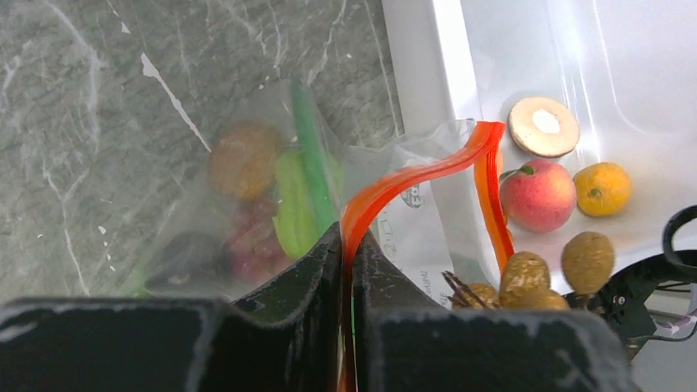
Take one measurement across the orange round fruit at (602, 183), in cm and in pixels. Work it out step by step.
Actual span ~ 5.9 cm
Endpoints: (599, 162), (608, 215)
Span in the image = sqrt((608 - 599)**2 + (215 - 162)**2) = 54 px
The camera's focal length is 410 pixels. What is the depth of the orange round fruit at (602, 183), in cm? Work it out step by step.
Depth = focal length * actual span / span in the image = 410 * 5.9 / 54 = 44.8 cm
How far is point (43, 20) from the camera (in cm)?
31.2
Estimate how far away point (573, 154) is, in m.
0.479
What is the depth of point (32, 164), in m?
0.298
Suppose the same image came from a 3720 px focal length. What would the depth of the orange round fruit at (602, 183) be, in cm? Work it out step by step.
Depth = focal length * actual span / span in the image = 3720 * 5.9 / 54 = 406.4 cm
